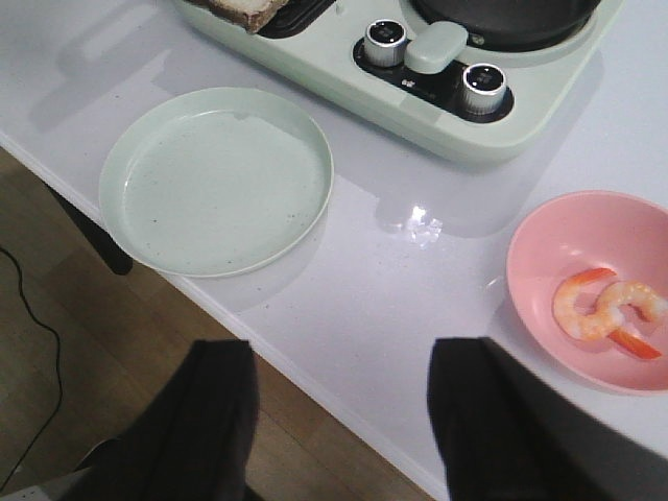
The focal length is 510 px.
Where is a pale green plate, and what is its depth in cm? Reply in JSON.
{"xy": [216, 182], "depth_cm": 42.6}
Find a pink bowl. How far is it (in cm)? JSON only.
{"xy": [578, 232], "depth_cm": 35.9}
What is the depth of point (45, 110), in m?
0.480
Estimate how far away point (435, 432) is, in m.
0.107
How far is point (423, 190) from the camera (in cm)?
42.4
